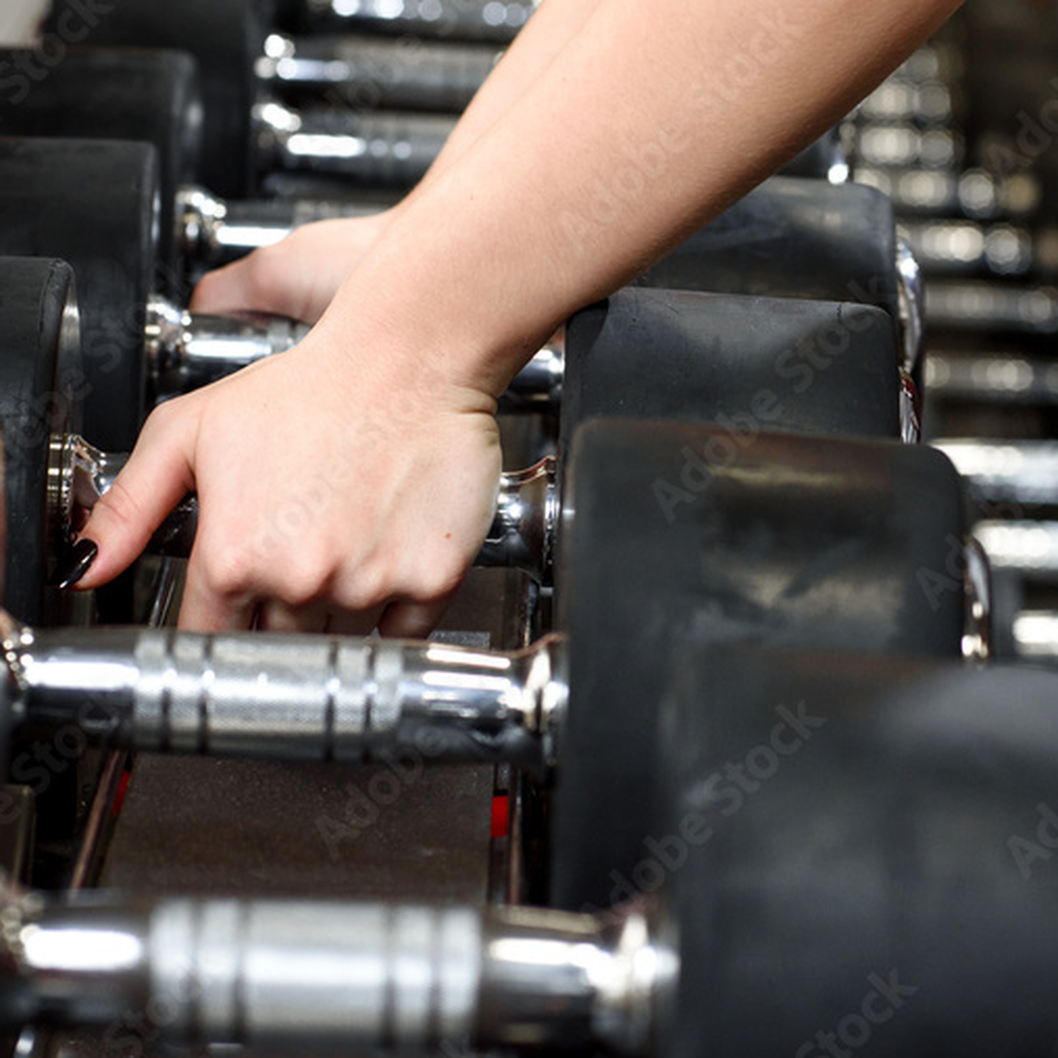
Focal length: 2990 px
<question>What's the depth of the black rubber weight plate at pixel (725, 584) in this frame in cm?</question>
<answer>About 66.1 cm</answer>
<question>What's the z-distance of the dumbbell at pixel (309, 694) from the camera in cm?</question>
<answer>About 67.8 cm</answer>
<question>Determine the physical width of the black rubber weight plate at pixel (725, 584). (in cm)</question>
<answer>About 11.0 cm</answer>
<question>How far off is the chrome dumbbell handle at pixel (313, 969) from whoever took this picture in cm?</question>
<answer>About 61.1 cm</answer>
